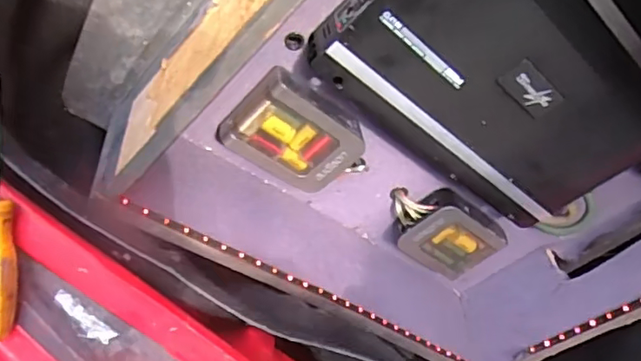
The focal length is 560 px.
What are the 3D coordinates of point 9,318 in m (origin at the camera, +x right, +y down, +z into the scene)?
(-0.195, 0.086, 0.347)

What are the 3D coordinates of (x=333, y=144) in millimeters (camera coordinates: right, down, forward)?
(13, -36, 555)

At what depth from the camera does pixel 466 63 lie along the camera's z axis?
492 millimetres

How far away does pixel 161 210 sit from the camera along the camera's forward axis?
0.485 meters

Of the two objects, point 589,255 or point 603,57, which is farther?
point 589,255

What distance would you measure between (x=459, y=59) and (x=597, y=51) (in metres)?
0.117

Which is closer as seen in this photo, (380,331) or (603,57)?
(603,57)

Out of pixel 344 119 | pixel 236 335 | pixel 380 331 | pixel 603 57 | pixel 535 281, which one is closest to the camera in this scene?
pixel 236 335

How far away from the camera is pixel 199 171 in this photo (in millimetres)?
553

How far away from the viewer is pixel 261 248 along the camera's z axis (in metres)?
0.554

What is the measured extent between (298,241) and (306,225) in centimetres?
2.8

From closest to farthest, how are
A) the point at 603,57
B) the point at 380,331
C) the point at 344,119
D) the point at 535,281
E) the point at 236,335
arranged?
1. the point at 236,335
2. the point at 603,57
3. the point at 344,119
4. the point at 380,331
5. the point at 535,281

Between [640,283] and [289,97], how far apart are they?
1.451 feet

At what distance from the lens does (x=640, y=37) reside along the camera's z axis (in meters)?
0.478

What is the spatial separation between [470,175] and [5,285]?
0.433 metres

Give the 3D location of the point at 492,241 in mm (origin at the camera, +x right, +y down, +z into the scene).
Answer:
(207, 74, 680)

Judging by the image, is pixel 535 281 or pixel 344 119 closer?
pixel 344 119

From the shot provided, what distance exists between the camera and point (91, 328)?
1.254 ft

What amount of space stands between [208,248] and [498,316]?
425 mm

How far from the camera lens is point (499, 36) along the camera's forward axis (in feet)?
1.566

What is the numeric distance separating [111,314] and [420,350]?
383mm

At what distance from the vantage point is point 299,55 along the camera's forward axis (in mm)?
521

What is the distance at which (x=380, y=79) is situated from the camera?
49.2 centimetres
